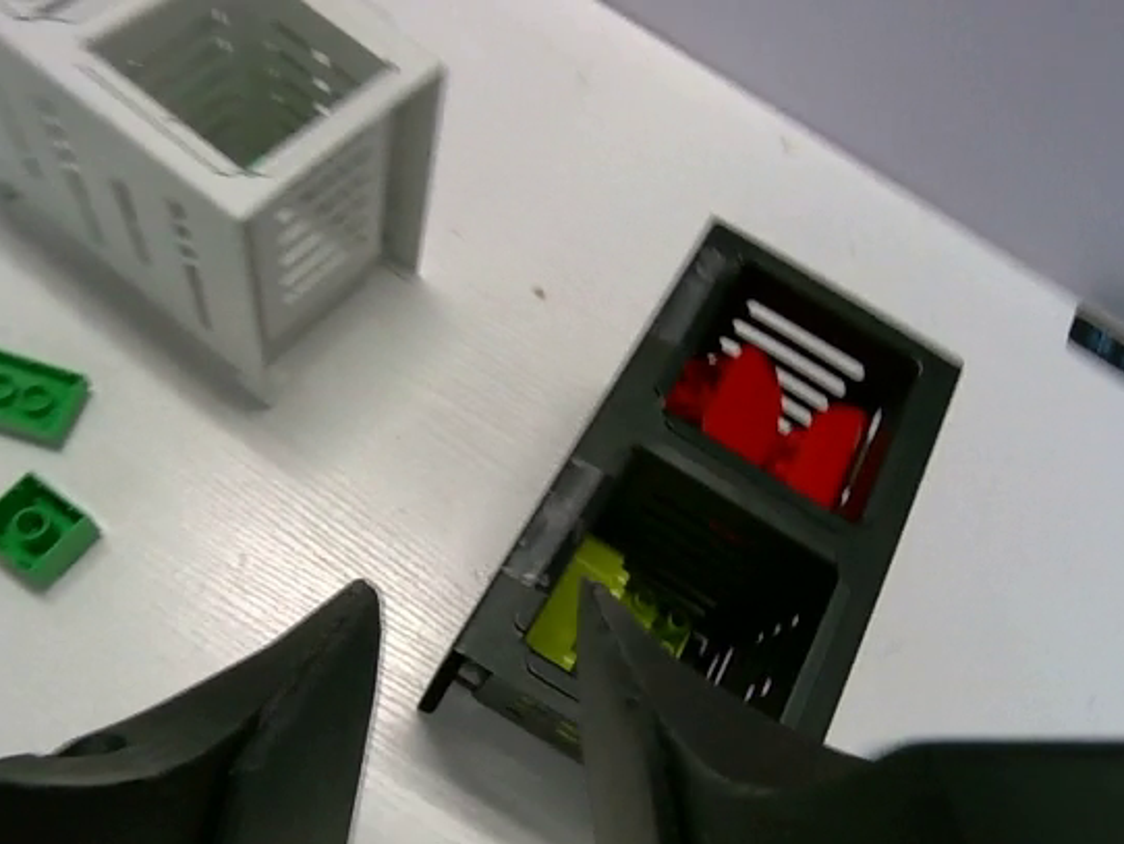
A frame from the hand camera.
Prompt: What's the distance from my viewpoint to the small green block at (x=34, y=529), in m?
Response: 0.331 metres.

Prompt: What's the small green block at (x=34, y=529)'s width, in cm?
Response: 3.7 centimetres.

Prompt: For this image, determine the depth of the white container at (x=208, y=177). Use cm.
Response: 26.3 centimetres.

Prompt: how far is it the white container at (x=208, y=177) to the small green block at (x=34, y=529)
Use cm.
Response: 16.6 centimetres.

